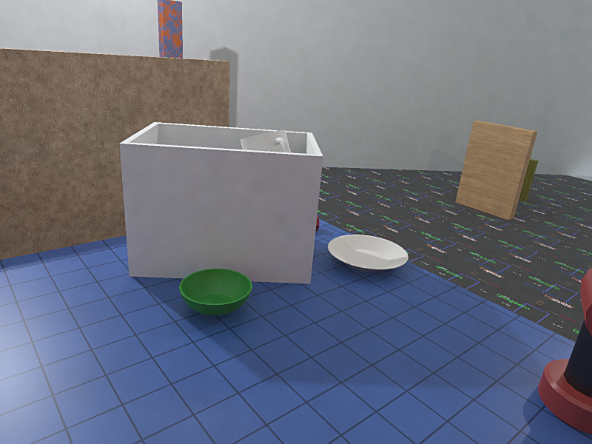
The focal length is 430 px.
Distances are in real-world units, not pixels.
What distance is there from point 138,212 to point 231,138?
0.243 m

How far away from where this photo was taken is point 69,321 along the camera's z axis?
59.1 centimetres

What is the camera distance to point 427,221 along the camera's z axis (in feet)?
9.348

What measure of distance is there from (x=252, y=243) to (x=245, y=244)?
1.2 cm

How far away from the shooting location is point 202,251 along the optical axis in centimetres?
70.6

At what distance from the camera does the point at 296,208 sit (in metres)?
0.686

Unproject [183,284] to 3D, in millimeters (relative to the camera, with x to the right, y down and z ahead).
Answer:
(-166, 93, 644)

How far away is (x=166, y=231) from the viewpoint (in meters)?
0.689

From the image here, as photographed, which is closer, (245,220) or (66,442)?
(66,442)

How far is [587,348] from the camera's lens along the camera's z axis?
1.549ft

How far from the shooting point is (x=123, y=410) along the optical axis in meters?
0.457

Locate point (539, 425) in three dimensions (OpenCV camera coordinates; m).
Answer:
(0.270, 0.225, 0.481)

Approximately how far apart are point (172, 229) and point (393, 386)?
40.0 cm

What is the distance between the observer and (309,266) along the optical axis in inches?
28.53

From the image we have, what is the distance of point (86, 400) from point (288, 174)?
0.393m

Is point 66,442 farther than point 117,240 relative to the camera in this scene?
No

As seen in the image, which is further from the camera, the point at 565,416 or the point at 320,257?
the point at 320,257
